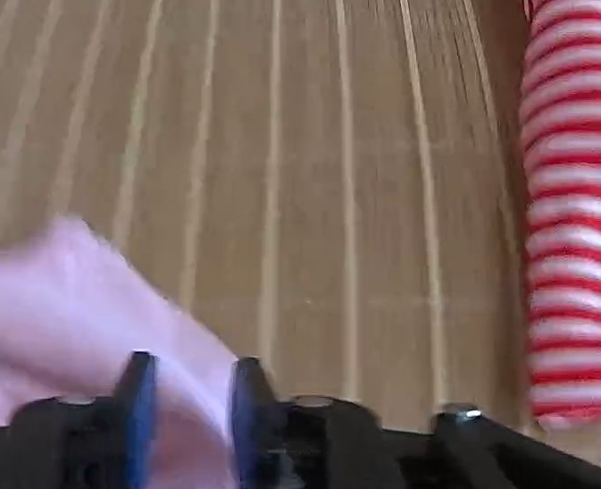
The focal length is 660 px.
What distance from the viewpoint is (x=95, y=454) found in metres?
0.089

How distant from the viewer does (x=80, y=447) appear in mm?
87

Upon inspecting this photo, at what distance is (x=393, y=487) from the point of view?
7.5 centimetres

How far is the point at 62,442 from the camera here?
0.082m
